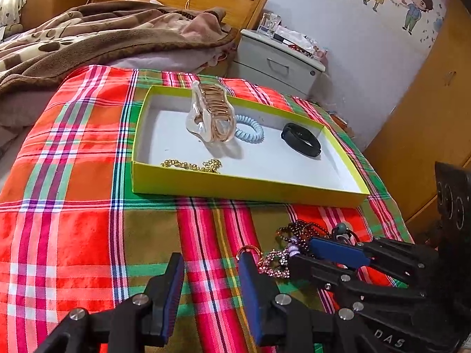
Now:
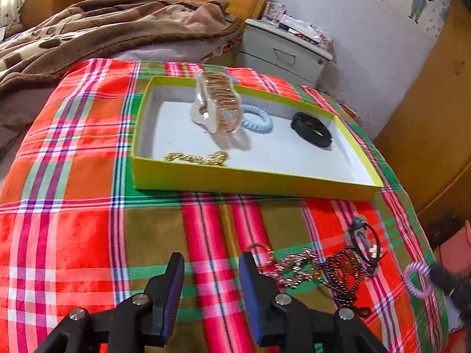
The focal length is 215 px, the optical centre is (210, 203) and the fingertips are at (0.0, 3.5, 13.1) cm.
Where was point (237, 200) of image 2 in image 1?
[229, 205]
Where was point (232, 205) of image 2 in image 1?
[224, 209]
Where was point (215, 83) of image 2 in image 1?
[210, 95]
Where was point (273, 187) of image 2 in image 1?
[264, 193]
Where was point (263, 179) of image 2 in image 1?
[254, 186]
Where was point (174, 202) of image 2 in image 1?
[170, 205]
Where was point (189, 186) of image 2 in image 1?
[184, 191]
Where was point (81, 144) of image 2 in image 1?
[81, 148]
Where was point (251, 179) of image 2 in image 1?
[243, 185]
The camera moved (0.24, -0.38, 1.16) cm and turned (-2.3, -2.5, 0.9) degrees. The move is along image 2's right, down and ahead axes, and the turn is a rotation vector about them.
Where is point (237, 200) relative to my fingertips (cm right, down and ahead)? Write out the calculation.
Match in image 1: (229, 205)
Lens distortion: small
Corrected for the turn = (229, 205) rotated by (2.3, 2.5, -0.9) degrees = (238, 196)
Shift in y = 196 − 200 = -4 px, too small to triangulate
Depth ≈ 17.7 cm
Right of the camera = (x − centre x) × depth / focal length = (237 − 210) × 17.7 / 215 = 2.2 cm
Down from the camera = (y − centre y) × depth / focal length = (200 − 203) × 17.7 / 215 = -0.2 cm
From the fingertips = (right, down, depth) − fingertips = (2.2, -0.2, 17.7) − (0.0, 3.5, 13.1) = (2.2, -3.7, 4.6) cm
If I closed now, would that point be between the fingertips? no
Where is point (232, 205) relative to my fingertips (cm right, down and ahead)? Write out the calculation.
Match in image 1: (224, 209)
Lens distortion: small
Corrected for the turn = (224, 209) rotated by (2.3, 2.5, -0.9) degrees = (233, 200)
Shift in y = 200 − 205 = -5 px, too small to triangulate
Depth ≈ 17.2 cm
Right of the camera = (x − centre x) × depth / focal length = (232 − 210) × 17.2 / 215 = 1.8 cm
Down from the camera = (y − centre y) × depth / focal length = (205 − 203) × 17.2 / 215 = 0.2 cm
From the fingertips = (right, down, depth) − fingertips = (1.8, 0.2, 17.2) − (0.0, 3.5, 13.1) = (1.8, -3.3, 4.1) cm
If I closed now, would that point be between the fingertips? no
